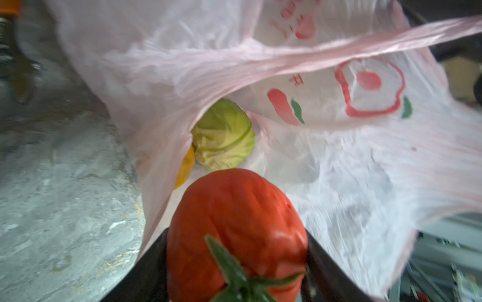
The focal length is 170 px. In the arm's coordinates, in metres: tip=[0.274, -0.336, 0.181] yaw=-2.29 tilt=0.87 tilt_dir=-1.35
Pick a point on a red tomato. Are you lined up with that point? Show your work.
Red tomato: pixel (235, 222)
Spot straight below the gripper: (235, 238)
Gap right in the picture: about -0.017 m
Gap up in the picture: about 0.015 m
Picture right, in the arm's axes = (cos(yaw), sin(yaw)) = (cos(-2.29), sin(-2.29)) = (-0.659, -0.752)
Picture up, in the arm's axes = (-sin(yaw), cos(yaw)) = (0.752, -0.659)
Move = gap right * picture right + gap up * picture up = -0.017 * (-0.659, -0.752) + 0.015 * (0.752, -0.659) = (0.022, 0.003) m
New position = tip + move = (0.274, -0.336) + (0.022, 0.003) = (0.296, -0.333) m
Distance to move = sqrt(0.022^2 + 0.003^2) = 0.022 m
Lined up (within 0.02 m)? 0.022 >= 0.02, so no
